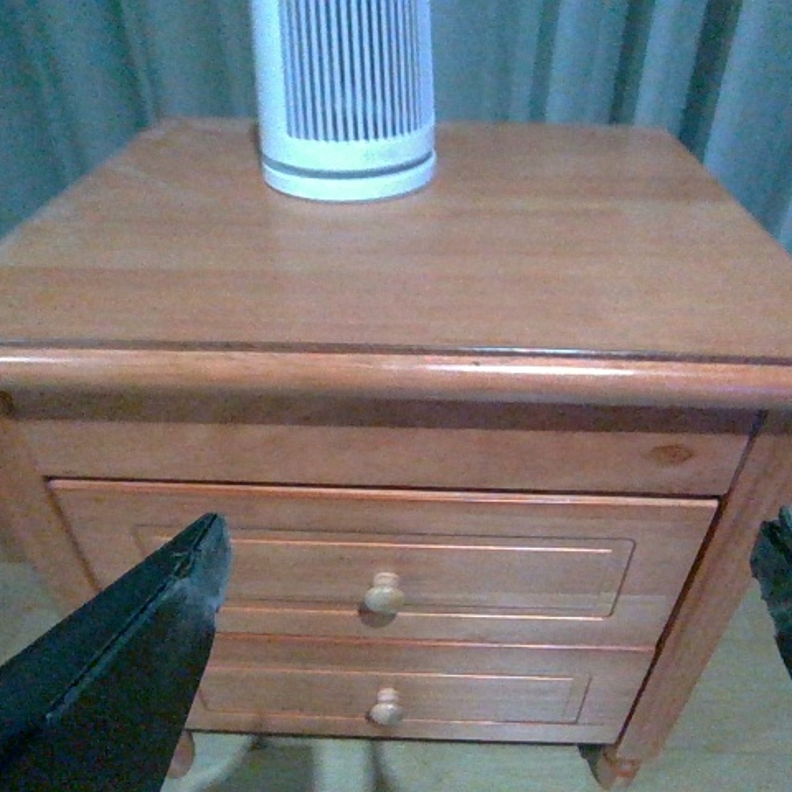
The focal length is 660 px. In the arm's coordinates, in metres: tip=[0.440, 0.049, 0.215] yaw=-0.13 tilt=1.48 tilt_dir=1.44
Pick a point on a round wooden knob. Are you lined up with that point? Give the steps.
Round wooden knob: at (383, 591)
Where the gripper would land if lowered vertically: (460, 780)
Offset right in the picture ≈ -0.030 m
Offset up in the picture ≈ 0.188 m
Picture right, in the arm's axes = (cos(yaw), sin(yaw)) = (cos(-0.13), sin(-0.13)) = (0.992, -0.130)
Picture up, in the arm's axes = (-sin(yaw), cos(yaw)) = (0.130, 0.992)
Move = offset right × picture right + offset up × picture up = -0.030 × (0.992, -0.130) + 0.188 × (0.130, 0.992) = (-0.005, 0.190) m
Target = tip + move = (0.440, 0.049) + (-0.005, 0.190) = (0.435, 0.239) m
Length of the move = √((-0.005)² + 0.190²) = 0.190 m
Lined up (within 0.02 m)? 0.190 ≥ 0.02, so no
